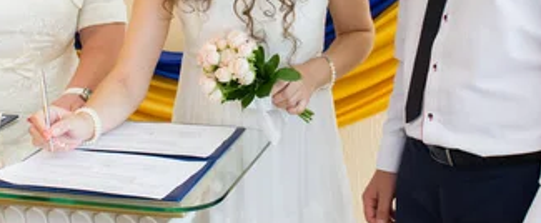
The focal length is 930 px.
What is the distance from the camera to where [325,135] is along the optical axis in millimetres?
2271

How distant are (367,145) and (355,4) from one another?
117cm

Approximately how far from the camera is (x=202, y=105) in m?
2.27

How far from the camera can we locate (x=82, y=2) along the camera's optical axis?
256 cm

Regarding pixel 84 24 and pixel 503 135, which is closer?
pixel 503 135

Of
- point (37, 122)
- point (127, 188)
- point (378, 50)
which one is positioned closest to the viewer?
point (127, 188)

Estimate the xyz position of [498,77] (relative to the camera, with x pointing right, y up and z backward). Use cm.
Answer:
(43, 6, -177)

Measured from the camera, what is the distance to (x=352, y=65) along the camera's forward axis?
2286 mm

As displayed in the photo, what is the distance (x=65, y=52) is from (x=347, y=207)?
92 cm

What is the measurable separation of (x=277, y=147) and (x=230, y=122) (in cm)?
13

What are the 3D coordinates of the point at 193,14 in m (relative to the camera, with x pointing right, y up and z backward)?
(-0.18, 0.23, -2.23)

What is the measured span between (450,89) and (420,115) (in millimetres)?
118

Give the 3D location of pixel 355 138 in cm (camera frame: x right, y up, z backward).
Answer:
(31, -10, -341)

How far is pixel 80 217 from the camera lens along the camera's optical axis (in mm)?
1569

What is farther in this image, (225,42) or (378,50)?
(378,50)

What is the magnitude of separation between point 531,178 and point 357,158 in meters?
1.68

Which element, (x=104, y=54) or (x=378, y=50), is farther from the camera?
(x=378, y=50)

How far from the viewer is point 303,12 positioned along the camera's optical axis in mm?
2221

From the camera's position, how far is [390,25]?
10.6 ft

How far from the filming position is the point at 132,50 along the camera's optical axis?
7.23 ft

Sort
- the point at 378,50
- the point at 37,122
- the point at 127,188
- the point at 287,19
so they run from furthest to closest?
the point at 378,50 > the point at 287,19 > the point at 37,122 > the point at 127,188

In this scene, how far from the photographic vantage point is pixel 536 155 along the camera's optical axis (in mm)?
1759
